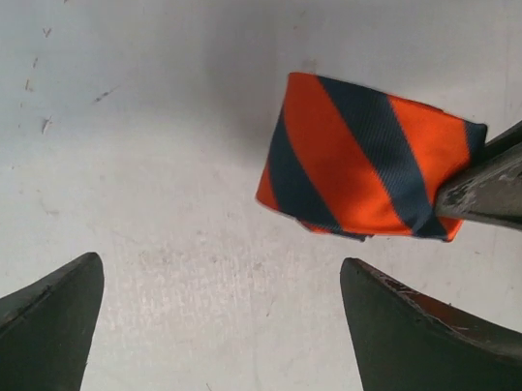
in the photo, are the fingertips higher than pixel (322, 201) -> no
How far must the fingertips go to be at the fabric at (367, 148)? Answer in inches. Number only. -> 3.0
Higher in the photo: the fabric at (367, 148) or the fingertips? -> the fabric at (367, 148)
